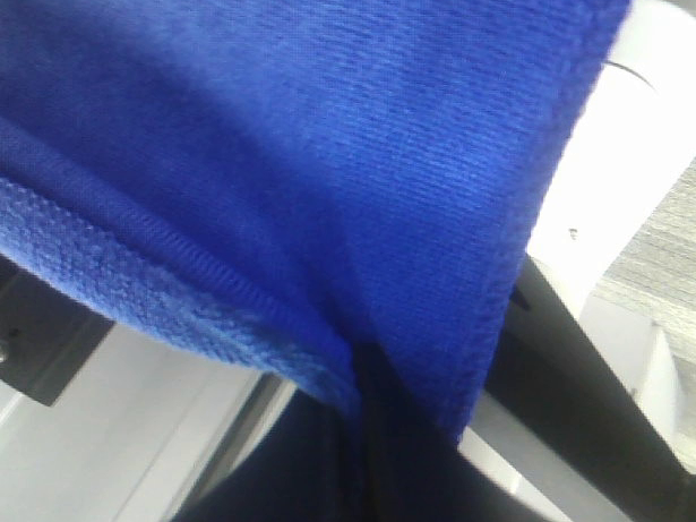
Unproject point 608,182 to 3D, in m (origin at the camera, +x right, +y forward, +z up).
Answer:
(0.166, 0.364, 0.050)

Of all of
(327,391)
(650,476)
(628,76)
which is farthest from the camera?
(628,76)

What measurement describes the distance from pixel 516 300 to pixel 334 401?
0.176m

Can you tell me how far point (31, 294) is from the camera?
245 mm

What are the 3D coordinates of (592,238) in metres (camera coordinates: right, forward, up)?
(0.175, 0.409, 0.016)

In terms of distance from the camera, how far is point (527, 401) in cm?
22.2

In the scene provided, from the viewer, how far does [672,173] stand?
0.342 meters

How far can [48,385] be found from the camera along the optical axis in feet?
0.815

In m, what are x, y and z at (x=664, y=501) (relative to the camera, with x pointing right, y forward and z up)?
(0.106, 0.194, -0.080)

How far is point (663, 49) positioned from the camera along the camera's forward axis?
292mm

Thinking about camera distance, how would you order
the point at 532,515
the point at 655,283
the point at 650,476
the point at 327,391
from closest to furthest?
the point at 532,515, the point at 327,391, the point at 650,476, the point at 655,283

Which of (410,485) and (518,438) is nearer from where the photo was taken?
(410,485)

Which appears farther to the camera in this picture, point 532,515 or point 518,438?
point 518,438

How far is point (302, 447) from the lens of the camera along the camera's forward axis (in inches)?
3.16

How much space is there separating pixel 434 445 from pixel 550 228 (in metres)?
0.368

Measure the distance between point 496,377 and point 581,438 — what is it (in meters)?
0.036

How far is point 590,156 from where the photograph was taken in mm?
353

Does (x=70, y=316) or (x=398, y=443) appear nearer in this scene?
(x=398, y=443)

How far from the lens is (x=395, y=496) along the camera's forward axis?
68 mm

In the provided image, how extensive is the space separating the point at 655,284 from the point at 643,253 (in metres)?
0.088

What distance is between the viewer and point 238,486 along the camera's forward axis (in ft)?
0.231

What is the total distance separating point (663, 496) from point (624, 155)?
0.214m
